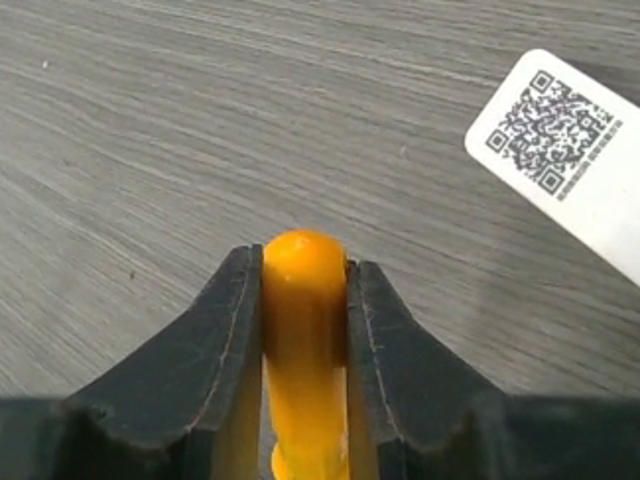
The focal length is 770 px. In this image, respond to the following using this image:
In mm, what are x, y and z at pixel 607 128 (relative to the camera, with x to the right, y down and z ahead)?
(72, -28, 191)

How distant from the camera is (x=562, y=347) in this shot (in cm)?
21.3

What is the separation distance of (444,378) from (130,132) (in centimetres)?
27.4

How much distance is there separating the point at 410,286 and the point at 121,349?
13.7 centimetres

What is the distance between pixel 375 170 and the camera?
25.7cm

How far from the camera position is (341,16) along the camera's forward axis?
0.898 ft

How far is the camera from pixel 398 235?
24.8cm

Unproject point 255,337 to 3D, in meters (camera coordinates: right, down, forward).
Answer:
(-0.009, 0.013, 0.107)

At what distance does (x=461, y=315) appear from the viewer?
23.2 centimetres

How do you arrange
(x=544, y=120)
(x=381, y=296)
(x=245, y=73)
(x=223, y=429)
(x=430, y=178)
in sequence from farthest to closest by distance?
(x=245, y=73)
(x=430, y=178)
(x=544, y=120)
(x=381, y=296)
(x=223, y=429)

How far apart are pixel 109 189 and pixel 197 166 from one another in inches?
2.14

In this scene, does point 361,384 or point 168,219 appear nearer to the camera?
point 361,384

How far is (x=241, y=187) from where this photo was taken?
29.2cm

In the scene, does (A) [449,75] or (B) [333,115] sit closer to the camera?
(A) [449,75]

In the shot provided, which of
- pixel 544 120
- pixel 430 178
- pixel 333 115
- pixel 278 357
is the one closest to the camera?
pixel 278 357

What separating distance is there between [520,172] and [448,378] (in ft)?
0.421

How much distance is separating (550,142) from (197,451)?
0.160 m

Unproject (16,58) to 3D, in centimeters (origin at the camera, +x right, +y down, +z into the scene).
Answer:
(-16.1, -9.7, 40.1)

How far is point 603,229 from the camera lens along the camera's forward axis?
18.9 cm

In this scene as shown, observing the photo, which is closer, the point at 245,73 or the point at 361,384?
the point at 361,384

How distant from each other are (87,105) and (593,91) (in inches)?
9.56

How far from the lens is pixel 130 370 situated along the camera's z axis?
0.292 feet

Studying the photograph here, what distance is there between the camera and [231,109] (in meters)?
0.301
